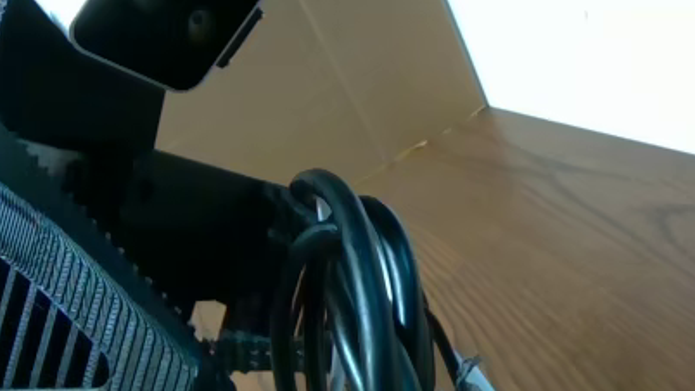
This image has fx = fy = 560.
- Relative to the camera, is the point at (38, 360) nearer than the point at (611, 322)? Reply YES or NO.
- YES
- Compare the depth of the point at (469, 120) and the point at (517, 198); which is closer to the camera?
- The point at (517, 198) is closer to the camera.
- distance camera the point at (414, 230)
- That's 76.0 cm.
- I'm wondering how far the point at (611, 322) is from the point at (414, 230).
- Straight line: 34.3 cm.
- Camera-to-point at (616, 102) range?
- I'd estimate 67.5 cm.
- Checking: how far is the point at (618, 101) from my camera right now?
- The depth is 67.0 cm.
